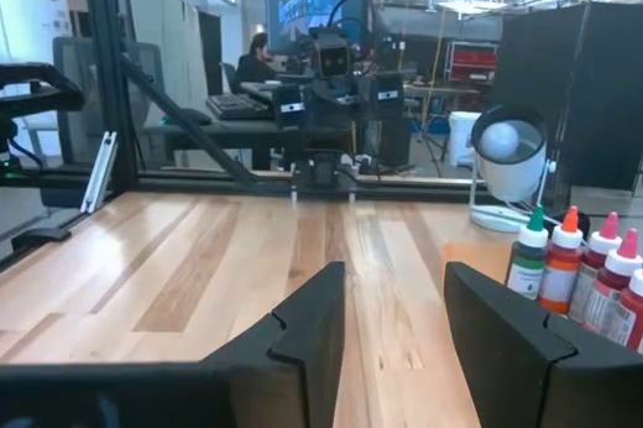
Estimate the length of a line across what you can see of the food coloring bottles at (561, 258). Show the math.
Actual size ≈ 3.0 cm
Edge pixels: (547, 256), (578, 262)
Apparent size = √((578 - 547)² + (262 - 256)²) = 32 px
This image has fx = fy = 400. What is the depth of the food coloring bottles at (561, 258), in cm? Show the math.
Depth = focal length × actual size / apparent size = 400 × 3.0 / 32 = 37.5 cm
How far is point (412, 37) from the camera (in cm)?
466.0
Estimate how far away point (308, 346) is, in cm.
6.4
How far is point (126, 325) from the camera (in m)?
0.374
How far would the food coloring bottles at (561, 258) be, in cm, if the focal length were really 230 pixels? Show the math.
Depth = focal length × actual size / apparent size = 230 × 3.0 / 32 = 21.6 cm
